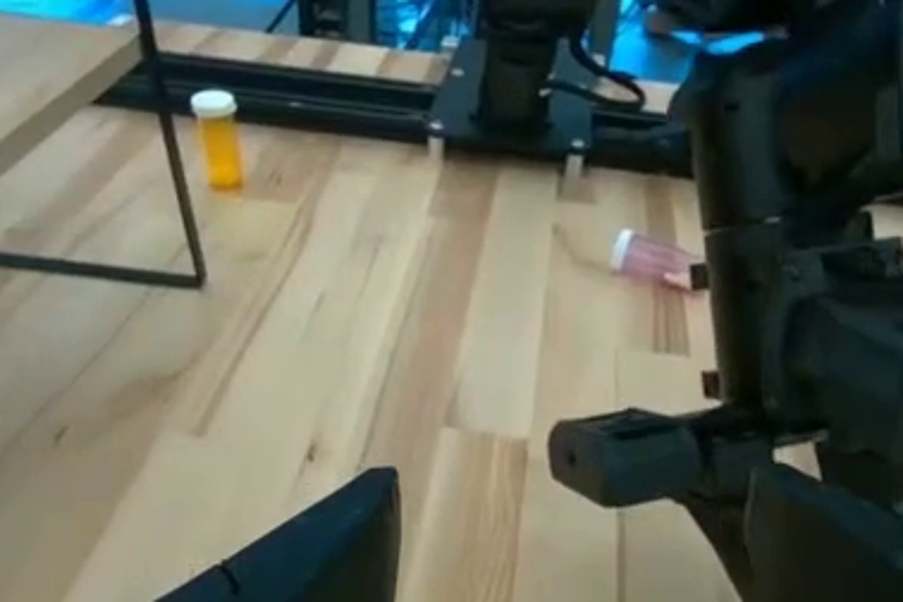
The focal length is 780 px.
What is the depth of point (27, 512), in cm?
32.9
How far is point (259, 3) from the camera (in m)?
2.963
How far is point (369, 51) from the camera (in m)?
0.734
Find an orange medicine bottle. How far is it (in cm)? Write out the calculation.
Position in the image: (211, 103)
Opposite edges: (211, 89), (223, 186)
Size in pixels = √((223 − 211)² + (186 − 89)²) = 98 px
Physical size ≈ 6.4 cm
Depth = focal length × physical size ÷ size in pixels = 780 × 6.4 ÷ 98 = 50.9 cm
